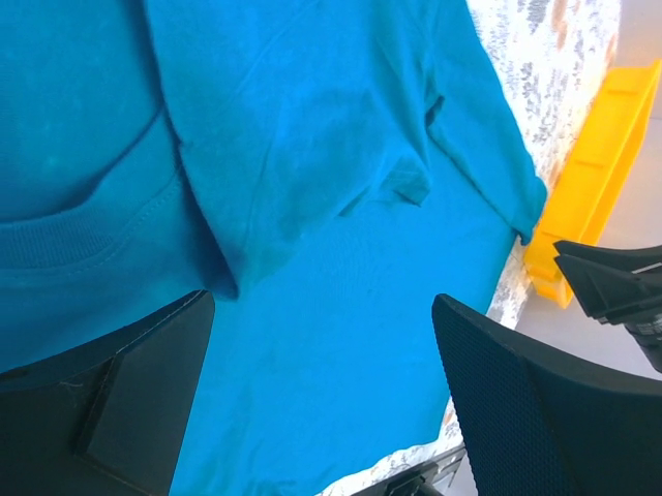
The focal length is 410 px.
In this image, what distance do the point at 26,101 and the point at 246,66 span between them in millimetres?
73

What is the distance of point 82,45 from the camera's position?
0.370 ft

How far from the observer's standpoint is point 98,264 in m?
0.134

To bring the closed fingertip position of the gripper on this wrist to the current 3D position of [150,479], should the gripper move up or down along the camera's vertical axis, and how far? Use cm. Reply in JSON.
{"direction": "down", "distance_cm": 3.8}

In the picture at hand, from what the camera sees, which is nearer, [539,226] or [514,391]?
[514,391]

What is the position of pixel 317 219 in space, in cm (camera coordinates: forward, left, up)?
(18.5, 0.3, 1.5)

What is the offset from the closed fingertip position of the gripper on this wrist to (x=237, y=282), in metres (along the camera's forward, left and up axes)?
(0.027, 0.036, 0.005)

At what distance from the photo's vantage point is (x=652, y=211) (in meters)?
0.756

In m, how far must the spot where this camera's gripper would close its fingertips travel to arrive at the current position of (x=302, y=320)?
0.093

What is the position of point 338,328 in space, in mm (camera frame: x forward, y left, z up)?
(273, -11, -51)

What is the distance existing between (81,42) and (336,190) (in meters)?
0.111

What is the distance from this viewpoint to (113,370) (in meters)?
0.082

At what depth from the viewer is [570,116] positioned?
0.552 metres

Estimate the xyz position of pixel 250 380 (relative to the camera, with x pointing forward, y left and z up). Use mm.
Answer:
(221, 39, -71)

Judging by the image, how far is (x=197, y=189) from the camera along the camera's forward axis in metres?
0.152

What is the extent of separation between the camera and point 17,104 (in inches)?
4.17

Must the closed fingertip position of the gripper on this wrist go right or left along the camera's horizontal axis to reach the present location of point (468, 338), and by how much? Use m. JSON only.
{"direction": "right", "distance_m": 0.041}

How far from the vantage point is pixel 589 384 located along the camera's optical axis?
65 mm

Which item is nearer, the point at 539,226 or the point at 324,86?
the point at 324,86

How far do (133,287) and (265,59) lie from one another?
10.0cm

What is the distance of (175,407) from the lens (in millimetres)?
115

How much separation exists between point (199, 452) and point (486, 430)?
162mm

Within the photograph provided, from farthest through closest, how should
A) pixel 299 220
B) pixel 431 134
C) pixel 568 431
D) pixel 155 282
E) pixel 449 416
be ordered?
pixel 449 416, pixel 431 134, pixel 299 220, pixel 155 282, pixel 568 431

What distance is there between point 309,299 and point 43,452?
0.179 metres

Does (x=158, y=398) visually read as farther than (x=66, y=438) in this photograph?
Yes

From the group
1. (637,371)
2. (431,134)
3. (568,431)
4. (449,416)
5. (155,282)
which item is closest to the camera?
(568,431)

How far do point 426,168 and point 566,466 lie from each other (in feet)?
0.659
